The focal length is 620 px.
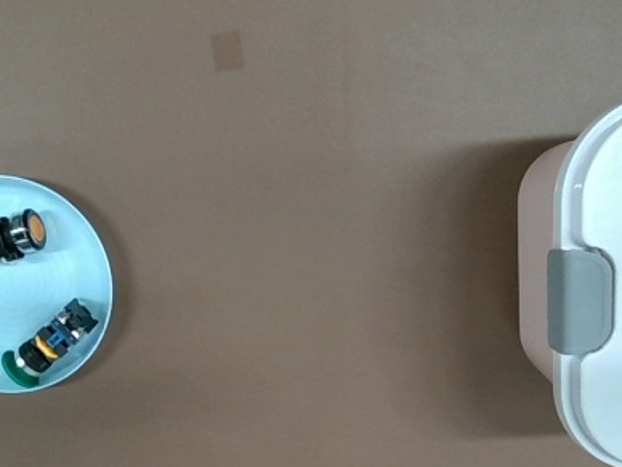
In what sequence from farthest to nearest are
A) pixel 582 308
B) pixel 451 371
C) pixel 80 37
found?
1. pixel 451 371
2. pixel 80 37
3. pixel 582 308

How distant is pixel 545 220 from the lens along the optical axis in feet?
1.376

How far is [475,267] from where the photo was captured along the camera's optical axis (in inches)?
21.22

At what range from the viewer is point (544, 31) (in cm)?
52.5

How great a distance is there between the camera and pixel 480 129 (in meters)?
0.529

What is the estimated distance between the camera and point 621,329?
39.2 centimetres

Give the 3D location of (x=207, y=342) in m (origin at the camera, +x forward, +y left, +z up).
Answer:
(0.531, 0.090, -0.095)

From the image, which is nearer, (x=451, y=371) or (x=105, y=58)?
(x=105, y=58)

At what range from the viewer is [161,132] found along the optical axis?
513mm

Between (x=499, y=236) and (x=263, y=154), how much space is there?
0.209 metres

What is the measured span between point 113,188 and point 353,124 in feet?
0.678

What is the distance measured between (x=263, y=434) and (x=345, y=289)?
5.85 inches

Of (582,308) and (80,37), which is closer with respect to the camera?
(582,308)

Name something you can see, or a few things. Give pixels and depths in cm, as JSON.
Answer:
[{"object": "grey clip", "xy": [584, 300], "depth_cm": 38.6}]

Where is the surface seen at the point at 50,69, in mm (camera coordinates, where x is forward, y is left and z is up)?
(503, 214, 134)

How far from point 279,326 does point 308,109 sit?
7.20 inches

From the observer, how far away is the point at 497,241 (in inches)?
21.18

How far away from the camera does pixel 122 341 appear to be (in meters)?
0.527
